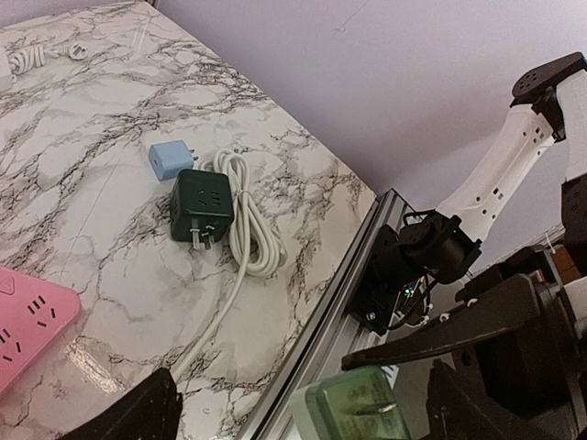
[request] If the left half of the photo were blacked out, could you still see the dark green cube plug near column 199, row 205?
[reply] No.
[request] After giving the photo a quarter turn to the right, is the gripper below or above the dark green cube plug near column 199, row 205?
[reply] Below.
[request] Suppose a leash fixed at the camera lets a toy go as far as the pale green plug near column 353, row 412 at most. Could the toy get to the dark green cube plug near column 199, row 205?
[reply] No.
